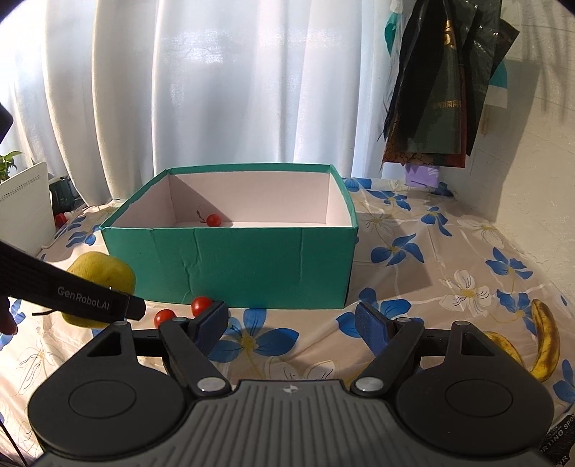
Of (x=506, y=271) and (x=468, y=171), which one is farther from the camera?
(x=468, y=171)

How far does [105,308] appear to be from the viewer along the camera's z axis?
120 mm

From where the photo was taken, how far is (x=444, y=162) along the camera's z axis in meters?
0.400

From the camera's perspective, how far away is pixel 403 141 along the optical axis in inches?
16.69

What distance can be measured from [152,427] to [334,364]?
0.230m

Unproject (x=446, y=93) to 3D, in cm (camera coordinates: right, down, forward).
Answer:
(24.0, -22.9, 31.5)

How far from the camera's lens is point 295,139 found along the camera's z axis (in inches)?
24.23

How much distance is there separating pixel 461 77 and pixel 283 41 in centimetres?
38.0

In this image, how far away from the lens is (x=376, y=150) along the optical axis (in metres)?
0.636

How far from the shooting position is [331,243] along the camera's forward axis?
0.834ft

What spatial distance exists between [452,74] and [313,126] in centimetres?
35.5

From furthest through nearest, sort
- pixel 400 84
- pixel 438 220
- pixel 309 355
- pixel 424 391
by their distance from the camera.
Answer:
pixel 438 220
pixel 400 84
pixel 309 355
pixel 424 391

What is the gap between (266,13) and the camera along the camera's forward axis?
423 millimetres

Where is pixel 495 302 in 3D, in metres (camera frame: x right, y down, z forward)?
(0.292, 0.086, 0.293)

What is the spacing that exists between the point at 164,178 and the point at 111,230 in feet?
0.615

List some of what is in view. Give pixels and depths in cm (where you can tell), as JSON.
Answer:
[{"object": "white appliance", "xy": [22, 205]}, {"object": "flowered tablecloth", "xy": [413, 259], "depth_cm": 36.9}]

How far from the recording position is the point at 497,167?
43.6 cm

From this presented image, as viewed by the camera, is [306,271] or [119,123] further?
[119,123]
